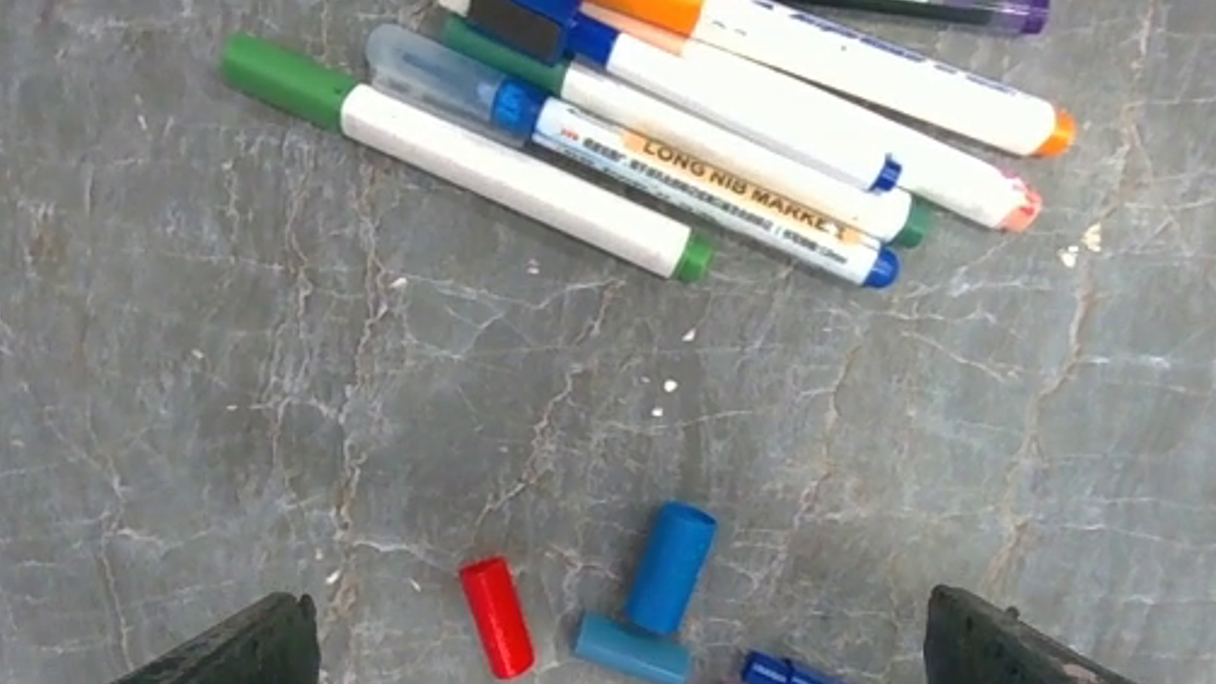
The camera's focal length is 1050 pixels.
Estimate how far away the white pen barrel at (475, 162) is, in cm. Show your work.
Physical size ≈ 8.6 cm
Edge pixels: (343, 104), (683, 254)
Apparent size = √((683 − 343)² + (254 − 104)²) = 372 px
Distance from the camera = focal length × physical size / apparent size = 1050 × 8.6 / 372 = 24.3 cm
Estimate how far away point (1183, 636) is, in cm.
27.9
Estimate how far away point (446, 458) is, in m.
0.27
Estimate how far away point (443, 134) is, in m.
0.24
